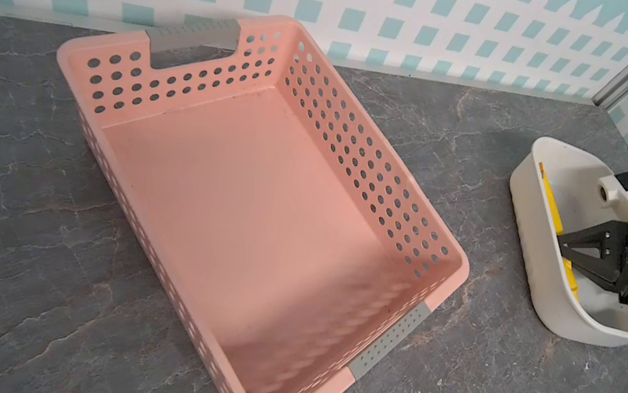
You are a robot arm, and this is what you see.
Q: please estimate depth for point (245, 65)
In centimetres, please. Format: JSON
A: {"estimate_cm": 44.0}
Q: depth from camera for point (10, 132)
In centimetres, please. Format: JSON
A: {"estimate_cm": 38.0}
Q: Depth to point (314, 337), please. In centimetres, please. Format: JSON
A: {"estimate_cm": 36.6}
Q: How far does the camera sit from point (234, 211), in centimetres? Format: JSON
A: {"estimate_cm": 40.1}
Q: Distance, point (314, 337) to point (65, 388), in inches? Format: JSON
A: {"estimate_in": 6.7}
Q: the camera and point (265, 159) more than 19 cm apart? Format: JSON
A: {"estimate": true}
